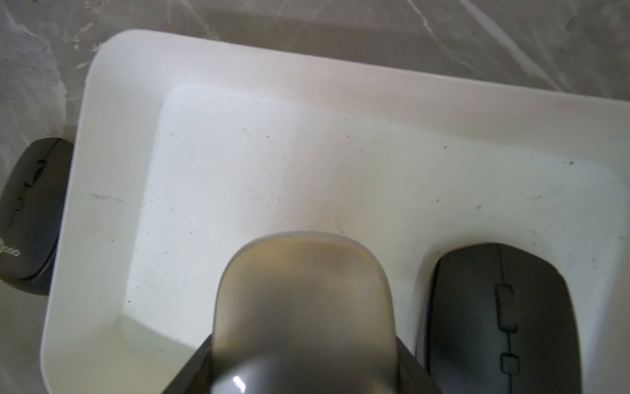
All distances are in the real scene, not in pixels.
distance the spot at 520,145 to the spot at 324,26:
119 mm
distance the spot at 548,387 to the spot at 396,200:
89 mm
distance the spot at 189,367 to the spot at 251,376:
20 mm
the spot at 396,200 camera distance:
147 mm
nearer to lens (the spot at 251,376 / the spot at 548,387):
the spot at 251,376
